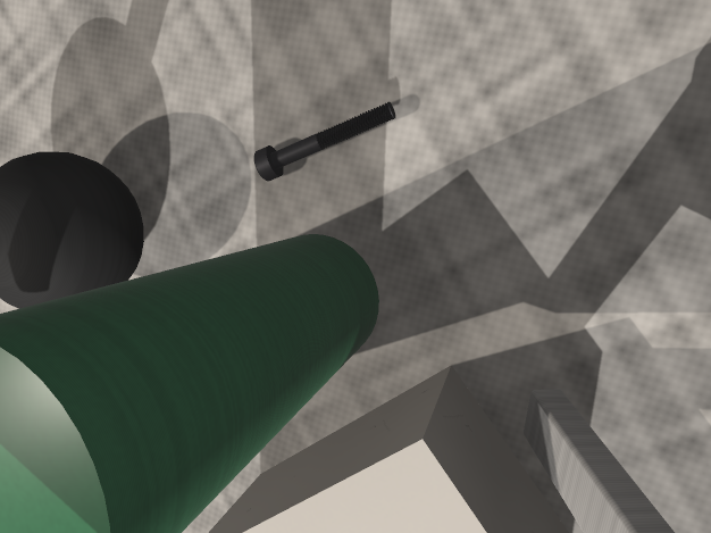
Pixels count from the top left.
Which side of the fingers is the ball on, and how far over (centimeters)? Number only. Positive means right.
-4.2
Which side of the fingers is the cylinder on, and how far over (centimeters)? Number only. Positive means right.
-0.8
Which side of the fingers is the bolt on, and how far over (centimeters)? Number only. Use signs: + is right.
+1.5
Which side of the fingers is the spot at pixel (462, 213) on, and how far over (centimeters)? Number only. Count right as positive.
+4.5
